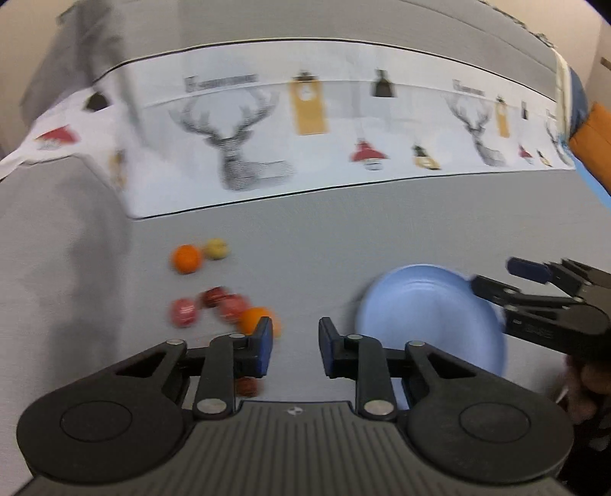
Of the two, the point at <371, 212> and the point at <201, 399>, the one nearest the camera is the point at <201, 399>.
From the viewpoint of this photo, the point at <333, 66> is 460 mm away.
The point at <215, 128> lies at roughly 463 mm from the camera.
